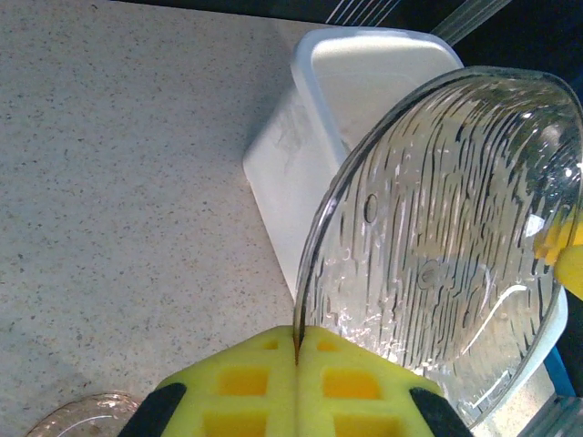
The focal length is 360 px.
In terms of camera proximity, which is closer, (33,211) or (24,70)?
(33,211)

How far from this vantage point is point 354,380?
0.230 feet

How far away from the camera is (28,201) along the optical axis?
12.09 inches

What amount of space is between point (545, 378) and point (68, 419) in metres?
0.70

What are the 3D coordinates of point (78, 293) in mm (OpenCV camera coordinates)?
(-186, 66, 307)

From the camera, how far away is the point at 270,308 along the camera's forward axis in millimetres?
391

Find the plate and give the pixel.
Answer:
(446,228)

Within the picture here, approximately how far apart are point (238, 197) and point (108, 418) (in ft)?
0.79

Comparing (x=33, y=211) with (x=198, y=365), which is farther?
(x=33, y=211)

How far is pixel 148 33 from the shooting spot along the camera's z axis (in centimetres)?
40.9

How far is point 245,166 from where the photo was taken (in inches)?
16.23

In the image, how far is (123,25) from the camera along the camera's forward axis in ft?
1.30

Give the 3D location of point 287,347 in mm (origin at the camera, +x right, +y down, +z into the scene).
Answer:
(-1, 28, 78)

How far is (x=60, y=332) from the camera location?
293 millimetres

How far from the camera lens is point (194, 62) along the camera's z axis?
428mm

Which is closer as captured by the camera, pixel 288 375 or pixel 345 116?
pixel 288 375

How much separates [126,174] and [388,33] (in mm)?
289

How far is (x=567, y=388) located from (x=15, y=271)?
33.48 inches
